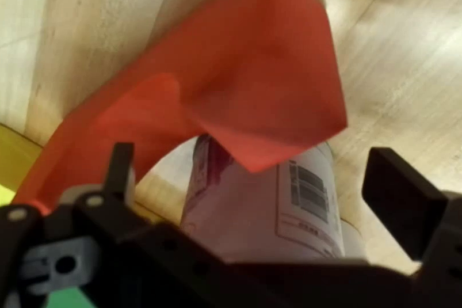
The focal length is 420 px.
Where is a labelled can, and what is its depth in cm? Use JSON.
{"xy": [262, 216], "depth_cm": 16.2}
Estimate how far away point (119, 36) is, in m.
0.203
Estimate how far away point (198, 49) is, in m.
0.150
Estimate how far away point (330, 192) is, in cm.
18.9
